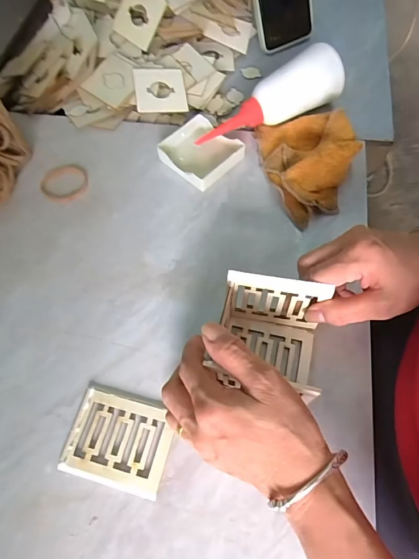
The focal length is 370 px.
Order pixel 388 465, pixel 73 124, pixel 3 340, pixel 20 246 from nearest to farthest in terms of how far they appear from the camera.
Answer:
pixel 388 465
pixel 3 340
pixel 20 246
pixel 73 124

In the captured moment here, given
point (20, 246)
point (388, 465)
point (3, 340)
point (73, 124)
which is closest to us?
point (388, 465)

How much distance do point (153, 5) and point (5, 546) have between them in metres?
0.60

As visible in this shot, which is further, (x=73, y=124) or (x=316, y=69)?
(x=73, y=124)

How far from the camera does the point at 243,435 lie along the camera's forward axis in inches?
8.84

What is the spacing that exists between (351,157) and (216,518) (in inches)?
13.53

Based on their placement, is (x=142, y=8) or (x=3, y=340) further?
(x=142, y=8)

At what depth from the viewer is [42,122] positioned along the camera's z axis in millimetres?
482

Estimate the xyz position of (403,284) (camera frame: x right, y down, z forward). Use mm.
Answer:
(137, 3, 263)

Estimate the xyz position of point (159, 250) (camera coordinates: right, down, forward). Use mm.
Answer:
(-51, -29, 381)

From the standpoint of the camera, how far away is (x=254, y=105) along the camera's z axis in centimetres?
42.8

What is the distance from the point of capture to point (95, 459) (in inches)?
11.57

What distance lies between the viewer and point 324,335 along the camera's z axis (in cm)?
33.4

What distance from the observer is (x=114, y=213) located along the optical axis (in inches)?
15.88

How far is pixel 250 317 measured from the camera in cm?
33.8

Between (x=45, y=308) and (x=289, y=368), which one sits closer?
(x=289, y=368)

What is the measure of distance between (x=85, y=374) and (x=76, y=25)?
48.3 cm

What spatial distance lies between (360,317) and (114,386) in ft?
0.68

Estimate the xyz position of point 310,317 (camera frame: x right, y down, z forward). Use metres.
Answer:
(0.081, 0.031, 0.301)

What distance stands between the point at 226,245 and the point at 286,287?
10.8cm

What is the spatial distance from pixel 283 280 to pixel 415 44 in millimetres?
1713

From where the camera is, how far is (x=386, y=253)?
261 mm

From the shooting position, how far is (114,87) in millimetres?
468
